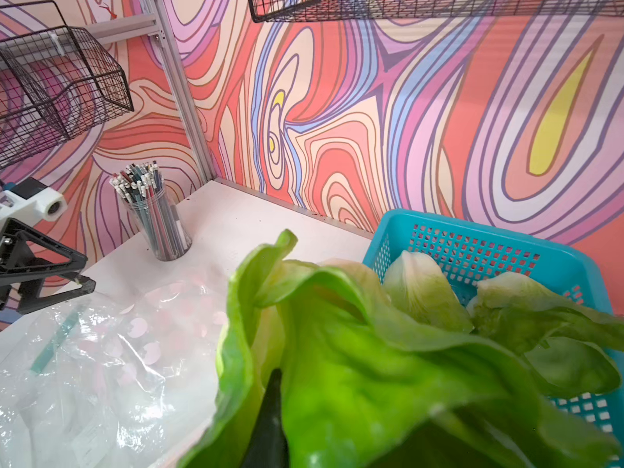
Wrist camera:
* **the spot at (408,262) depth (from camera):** 0.412 m.
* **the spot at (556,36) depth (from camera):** 0.320 m.
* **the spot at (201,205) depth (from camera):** 0.690 m.
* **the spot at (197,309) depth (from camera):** 0.463 m.
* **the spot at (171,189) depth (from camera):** 0.720 m.
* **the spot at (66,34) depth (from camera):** 0.433 m.
